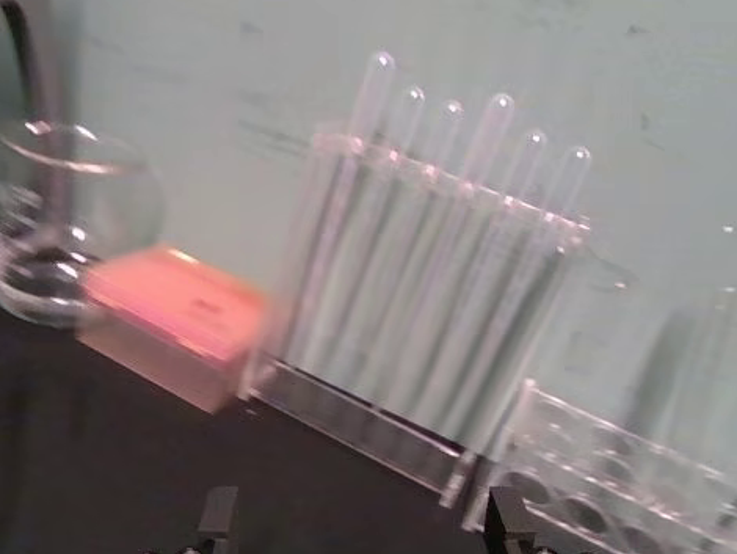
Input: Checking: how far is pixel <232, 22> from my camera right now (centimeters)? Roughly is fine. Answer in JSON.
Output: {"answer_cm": 42}
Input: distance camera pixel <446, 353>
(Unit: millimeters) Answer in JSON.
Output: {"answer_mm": 421}
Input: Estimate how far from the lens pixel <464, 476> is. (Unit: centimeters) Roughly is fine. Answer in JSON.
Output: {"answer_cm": 40}
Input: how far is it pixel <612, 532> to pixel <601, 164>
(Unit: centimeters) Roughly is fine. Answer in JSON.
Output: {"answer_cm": 22}
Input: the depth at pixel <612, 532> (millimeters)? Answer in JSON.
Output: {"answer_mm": 372}
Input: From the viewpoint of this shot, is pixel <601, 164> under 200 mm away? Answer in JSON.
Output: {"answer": false}
